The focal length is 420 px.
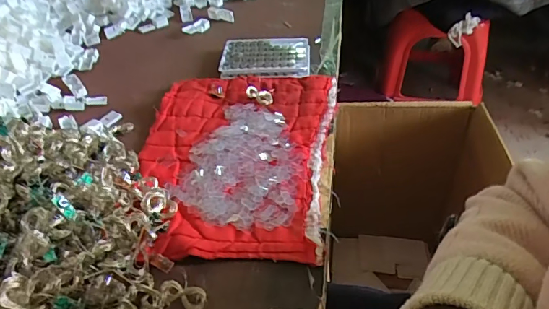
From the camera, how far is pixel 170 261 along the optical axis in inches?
14.83

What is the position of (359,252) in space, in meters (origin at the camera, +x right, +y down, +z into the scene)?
(0.248, 0.286, 1.223)

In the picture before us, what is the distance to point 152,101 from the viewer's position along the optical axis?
22.85 inches

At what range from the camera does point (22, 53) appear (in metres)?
0.63

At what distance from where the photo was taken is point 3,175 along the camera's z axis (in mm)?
363

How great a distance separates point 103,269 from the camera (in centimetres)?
32.5

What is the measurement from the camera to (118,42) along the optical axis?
73.7 centimetres

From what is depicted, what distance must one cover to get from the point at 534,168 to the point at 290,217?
21.1 centimetres

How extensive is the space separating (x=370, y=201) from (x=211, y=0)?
655mm

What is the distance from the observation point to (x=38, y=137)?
15.89 inches

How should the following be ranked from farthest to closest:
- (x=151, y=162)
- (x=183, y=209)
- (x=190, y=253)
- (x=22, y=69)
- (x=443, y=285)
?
(x=22, y=69)
(x=151, y=162)
(x=183, y=209)
(x=190, y=253)
(x=443, y=285)

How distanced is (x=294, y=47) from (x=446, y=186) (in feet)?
2.17

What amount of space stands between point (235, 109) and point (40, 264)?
0.30 metres

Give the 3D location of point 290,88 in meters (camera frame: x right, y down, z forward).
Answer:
(0.022, -0.091, 0.575)

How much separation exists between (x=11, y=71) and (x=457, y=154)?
92.9 centimetres

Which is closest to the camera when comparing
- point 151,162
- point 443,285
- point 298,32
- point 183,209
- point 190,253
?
point 443,285

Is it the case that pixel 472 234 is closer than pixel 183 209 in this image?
Yes

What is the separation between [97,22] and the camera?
77.4cm

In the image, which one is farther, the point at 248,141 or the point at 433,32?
the point at 433,32

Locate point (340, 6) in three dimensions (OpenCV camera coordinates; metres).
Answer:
(0.122, -0.275, 0.775)

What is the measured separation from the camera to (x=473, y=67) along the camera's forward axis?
53.21 inches

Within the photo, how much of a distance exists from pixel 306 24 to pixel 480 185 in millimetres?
630

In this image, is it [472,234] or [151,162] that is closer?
[472,234]
